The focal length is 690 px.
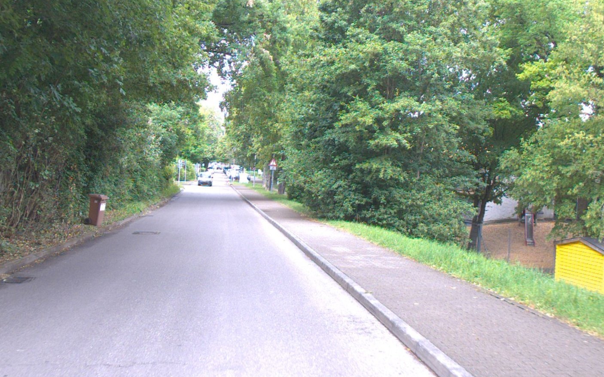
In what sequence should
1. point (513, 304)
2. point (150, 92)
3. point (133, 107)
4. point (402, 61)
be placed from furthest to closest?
1. point (402, 61)
2. point (133, 107)
3. point (150, 92)
4. point (513, 304)

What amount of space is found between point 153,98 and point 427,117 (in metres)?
12.2

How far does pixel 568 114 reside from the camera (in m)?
28.5

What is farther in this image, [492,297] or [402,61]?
[402,61]

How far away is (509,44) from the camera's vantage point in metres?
33.2

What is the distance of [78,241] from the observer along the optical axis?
16419 mm

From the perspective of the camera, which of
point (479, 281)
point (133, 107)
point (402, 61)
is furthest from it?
point (402, 61)

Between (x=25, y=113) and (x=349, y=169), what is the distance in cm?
1722

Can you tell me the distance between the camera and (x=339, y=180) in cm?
2847

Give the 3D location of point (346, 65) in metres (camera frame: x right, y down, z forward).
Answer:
(1.68, -4.41, 26.18)

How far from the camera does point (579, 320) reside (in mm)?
7784

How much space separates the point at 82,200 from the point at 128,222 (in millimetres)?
4617

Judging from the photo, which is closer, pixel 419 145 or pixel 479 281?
pixel 479 281

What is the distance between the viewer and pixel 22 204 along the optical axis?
14.7 m

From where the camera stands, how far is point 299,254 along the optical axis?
629 inches

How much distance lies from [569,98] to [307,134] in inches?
418

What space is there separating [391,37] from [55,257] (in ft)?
58.2

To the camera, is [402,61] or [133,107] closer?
[133,107]

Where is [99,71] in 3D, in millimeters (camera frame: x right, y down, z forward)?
(-4365, -2397, 14759)

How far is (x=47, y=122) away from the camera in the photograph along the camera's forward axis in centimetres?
1401

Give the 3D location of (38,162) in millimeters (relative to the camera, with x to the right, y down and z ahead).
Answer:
(-5817, -542, 15025)

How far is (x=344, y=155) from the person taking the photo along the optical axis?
28.2m

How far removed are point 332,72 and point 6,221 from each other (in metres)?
15.5
